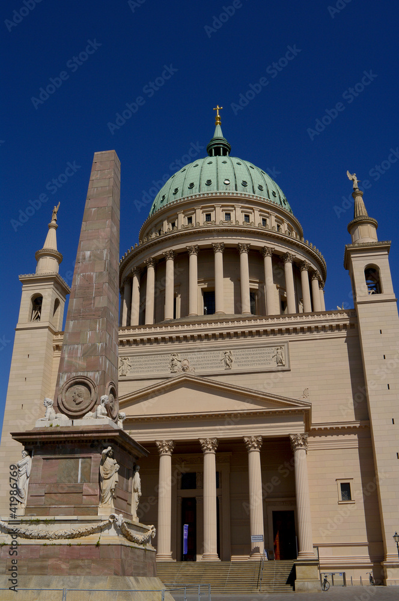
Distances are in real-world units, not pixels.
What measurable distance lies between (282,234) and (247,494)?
28.2m

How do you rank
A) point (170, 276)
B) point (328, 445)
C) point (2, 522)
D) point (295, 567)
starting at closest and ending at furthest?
point (2, 522)
point (295, 567)
point (328, 445)
point (170, 276)

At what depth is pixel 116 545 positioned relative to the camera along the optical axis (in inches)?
511

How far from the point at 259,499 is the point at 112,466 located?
20.9 metres

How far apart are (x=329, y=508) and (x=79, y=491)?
82.7 ft

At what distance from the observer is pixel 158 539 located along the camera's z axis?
33125mm

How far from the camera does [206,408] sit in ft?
118

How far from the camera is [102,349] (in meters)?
16.0

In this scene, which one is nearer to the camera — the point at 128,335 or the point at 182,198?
the point at 128,335

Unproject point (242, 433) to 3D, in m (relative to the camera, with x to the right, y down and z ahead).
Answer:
(2.59, 8.02, 35.00)

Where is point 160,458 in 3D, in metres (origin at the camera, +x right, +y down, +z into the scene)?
(-2.37, 9.70, 35.56)

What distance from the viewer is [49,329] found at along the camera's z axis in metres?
43.6

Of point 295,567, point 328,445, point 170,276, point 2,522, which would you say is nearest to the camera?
point 2,522

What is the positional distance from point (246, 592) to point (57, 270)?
1124 inches

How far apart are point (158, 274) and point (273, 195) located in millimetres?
15921

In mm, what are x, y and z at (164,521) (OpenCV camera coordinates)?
(-1992, 12766, 33469)

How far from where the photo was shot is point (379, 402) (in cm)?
3641

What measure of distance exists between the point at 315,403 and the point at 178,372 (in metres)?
9.64

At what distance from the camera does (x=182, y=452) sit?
129 feet

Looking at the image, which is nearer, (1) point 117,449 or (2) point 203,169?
(1) point 117,449

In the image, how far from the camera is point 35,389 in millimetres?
41156

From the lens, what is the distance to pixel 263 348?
40.8 metres

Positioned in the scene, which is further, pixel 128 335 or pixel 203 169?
pixel 203 169
